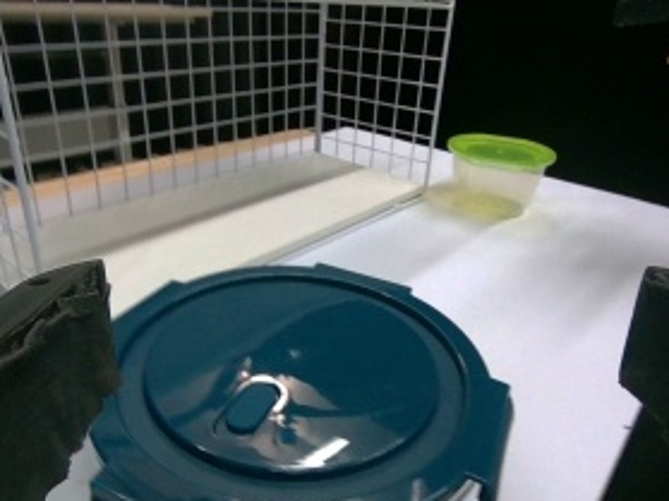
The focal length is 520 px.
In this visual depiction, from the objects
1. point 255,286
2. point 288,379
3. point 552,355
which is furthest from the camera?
point 552,355

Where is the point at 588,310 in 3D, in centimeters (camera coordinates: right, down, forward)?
(18.3, 4.3, 37.8)

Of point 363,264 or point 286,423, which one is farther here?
point 363,264

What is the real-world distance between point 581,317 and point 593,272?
0.268 ft

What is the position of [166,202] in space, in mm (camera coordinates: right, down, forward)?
(-150, -43, 462)

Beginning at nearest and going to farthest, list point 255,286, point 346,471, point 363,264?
point 346,471 → point 255,286 → point 363,264

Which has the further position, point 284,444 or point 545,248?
point 545,248

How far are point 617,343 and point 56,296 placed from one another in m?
0.355

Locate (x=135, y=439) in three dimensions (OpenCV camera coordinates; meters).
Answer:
(-0.062, 0.059, 0.158)

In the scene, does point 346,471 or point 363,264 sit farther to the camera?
point 363,264

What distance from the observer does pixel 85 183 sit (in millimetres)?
516

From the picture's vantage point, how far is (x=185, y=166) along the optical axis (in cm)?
58.0

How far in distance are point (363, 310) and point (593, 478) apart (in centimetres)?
13.5

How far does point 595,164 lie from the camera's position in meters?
0.764

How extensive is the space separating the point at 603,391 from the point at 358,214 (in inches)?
9.70

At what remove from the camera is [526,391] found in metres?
0.292

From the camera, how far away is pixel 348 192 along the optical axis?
1.705ft

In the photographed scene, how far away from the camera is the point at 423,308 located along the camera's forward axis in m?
0.233

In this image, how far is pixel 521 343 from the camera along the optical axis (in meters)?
0.335

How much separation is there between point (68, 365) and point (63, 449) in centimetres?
1.2

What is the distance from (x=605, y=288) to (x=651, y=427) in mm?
155

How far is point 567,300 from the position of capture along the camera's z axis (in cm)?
38.7

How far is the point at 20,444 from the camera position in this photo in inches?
2.53
